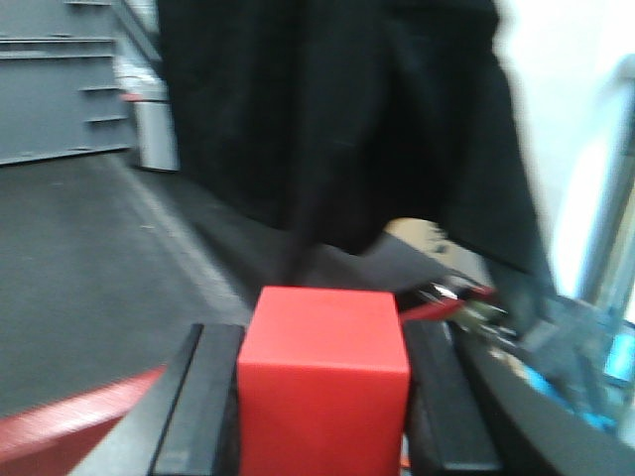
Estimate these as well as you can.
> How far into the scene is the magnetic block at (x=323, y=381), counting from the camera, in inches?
Its depth is about 3.4 in.
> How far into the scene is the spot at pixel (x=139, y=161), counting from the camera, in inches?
Its depth is about 41.7 in.
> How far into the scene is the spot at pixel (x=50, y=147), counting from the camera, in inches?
Its depth is about 41.7 in.
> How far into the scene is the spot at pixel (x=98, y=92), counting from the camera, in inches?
Its depth is about 45.0 in.
